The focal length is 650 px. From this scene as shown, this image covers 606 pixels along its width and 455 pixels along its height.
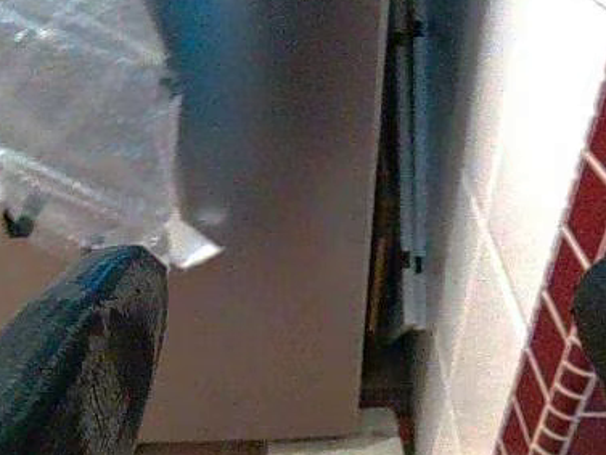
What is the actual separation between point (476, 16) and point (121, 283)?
2.027ft

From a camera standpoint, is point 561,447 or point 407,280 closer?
point 561,447

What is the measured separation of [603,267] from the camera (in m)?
0.10

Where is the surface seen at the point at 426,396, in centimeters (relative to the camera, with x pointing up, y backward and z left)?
(-21.9, -84.4, -16.1)

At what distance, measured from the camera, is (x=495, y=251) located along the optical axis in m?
0.54

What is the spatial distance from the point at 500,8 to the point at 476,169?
5.69 inches

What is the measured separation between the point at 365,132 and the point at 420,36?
259 mm

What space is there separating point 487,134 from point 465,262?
5.29 inches

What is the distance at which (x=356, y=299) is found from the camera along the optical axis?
755 mm

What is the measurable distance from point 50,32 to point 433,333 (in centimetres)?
53.4

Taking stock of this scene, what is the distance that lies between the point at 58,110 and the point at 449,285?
17.06 inches

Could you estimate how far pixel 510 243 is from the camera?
0.51m

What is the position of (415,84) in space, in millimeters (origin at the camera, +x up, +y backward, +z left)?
(180, -823, -142)

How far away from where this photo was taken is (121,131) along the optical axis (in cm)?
58.9

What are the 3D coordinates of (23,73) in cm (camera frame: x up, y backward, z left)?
(12.7, -54.8, 23.0)

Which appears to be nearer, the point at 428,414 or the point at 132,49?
the point at 132,49

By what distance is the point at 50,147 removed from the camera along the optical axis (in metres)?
0.58

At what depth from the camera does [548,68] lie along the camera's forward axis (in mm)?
439

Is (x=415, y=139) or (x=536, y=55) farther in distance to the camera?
(x=415, y=139)

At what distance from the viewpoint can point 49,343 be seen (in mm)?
70

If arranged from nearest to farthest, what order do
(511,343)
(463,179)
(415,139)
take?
(511,343) → (463,179) → (415,139)

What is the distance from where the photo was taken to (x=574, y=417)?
39.2 centimetres

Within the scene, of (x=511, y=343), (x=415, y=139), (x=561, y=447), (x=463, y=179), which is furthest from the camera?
(x=415, y=139)
